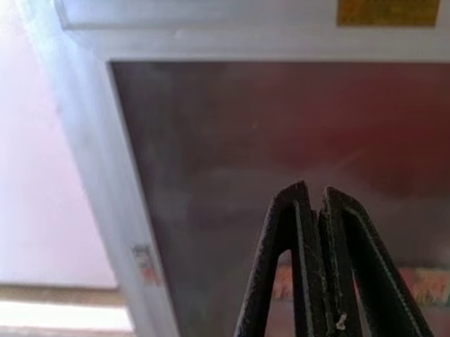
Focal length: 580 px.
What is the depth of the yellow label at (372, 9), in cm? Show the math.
Real size ≈ 8.9 cm
Opposite edges: (337, 9), (437, 9)
Apparent size = 437 - 337 = 100 px
Depth = focal length * real size / apparent size = 580 * 8.9 / 100 = 51.6 cm
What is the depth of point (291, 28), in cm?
54.2
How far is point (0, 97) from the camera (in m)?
0.89
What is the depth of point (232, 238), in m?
0.77
